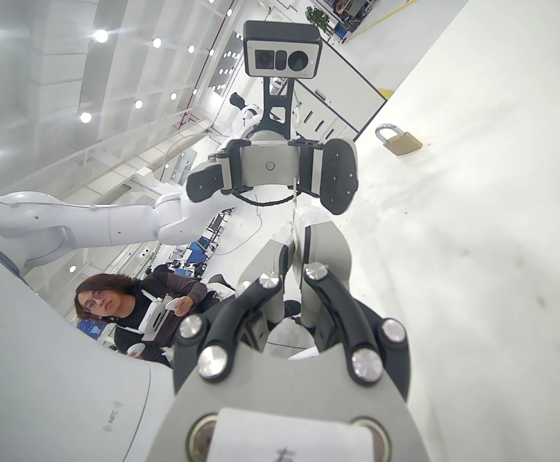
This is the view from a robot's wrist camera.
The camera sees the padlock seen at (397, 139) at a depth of 11.9 inches.
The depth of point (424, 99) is 13.2 inches.
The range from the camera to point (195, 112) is 235.7 inches.
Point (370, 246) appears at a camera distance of 11.3 inches.
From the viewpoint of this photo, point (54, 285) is 164.3 inches away.
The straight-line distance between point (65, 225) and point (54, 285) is 236.6 inches.
